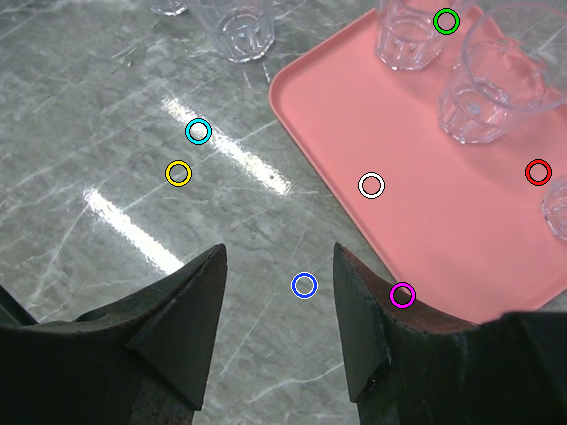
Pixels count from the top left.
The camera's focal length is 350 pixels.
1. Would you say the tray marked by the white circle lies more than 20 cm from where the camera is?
Yes
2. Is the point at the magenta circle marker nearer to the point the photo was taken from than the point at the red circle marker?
Yes
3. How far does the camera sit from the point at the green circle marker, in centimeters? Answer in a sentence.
It's 27.9 cm away.
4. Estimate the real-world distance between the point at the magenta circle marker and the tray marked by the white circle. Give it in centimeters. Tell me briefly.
Estimated: 24.3 cm.
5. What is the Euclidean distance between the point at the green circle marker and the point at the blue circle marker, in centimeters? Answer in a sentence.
I'd say 25.3 cm.
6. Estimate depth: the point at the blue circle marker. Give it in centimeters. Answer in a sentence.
I'd estimate 31.7 cm.
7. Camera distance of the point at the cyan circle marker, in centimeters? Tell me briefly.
About 35.2 cm.
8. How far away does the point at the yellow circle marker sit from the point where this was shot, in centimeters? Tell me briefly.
34.6 cm.
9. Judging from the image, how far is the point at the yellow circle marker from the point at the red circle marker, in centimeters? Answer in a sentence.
That's roughly 33.9 cm.
